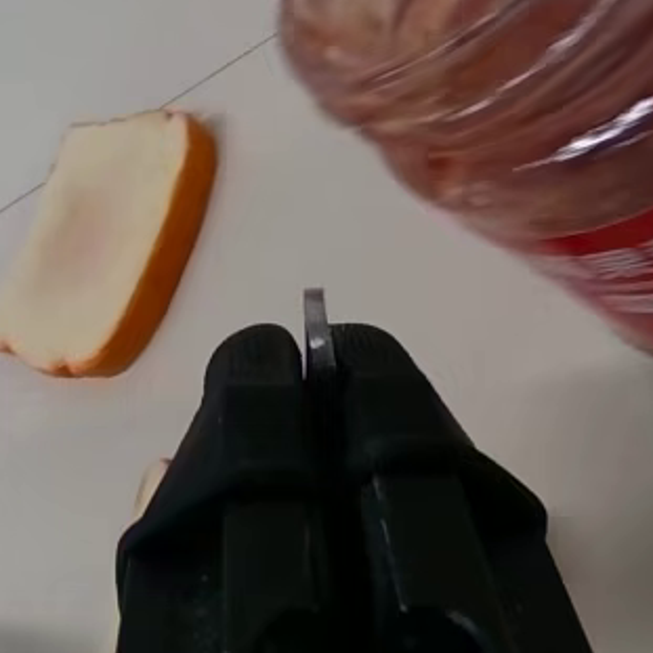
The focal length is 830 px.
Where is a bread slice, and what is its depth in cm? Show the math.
Location: (89, 286)
Edge pixels: (52, 373), (162, 112)
Apparent span = √((162 - 52)² + (373 - 112)²) = 283 px
Real span ≈ 10.5 cm
Depth = focal length × real span / apparent span = 830 × 10.5 / 283 = 30.8 cm
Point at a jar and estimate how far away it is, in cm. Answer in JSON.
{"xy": [593, 112], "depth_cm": 8.2}
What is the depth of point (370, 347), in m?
0.09
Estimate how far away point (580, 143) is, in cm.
8.4
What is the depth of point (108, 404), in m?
0.28
